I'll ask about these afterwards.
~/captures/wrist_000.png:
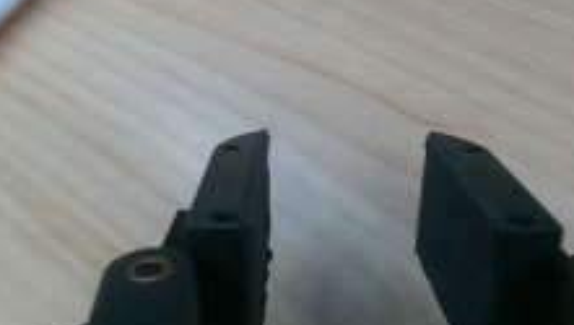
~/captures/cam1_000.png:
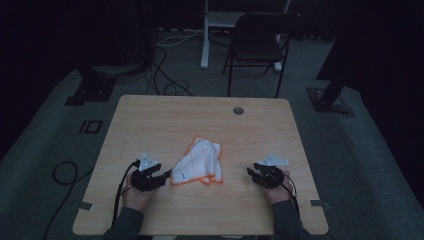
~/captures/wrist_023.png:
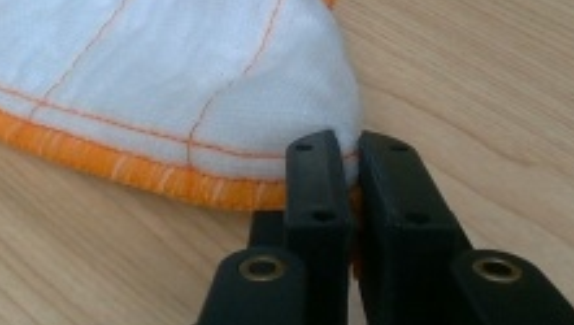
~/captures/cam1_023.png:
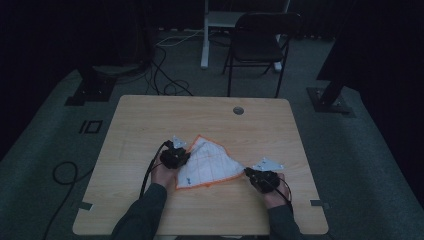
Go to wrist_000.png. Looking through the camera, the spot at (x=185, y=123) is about 0.143 m away.
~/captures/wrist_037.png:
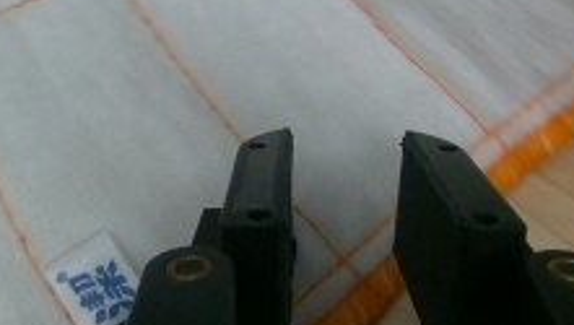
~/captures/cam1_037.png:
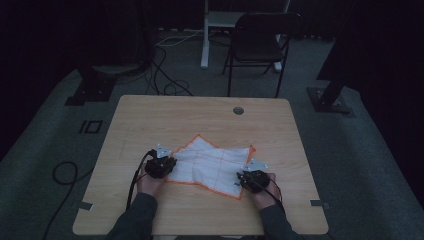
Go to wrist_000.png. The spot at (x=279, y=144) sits 0.139 m from the camera.
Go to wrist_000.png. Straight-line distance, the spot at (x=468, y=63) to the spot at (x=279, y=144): 0.057 m.
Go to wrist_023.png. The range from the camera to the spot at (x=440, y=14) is 0.184 m.
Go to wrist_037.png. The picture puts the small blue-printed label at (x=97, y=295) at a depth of 0.093 m.
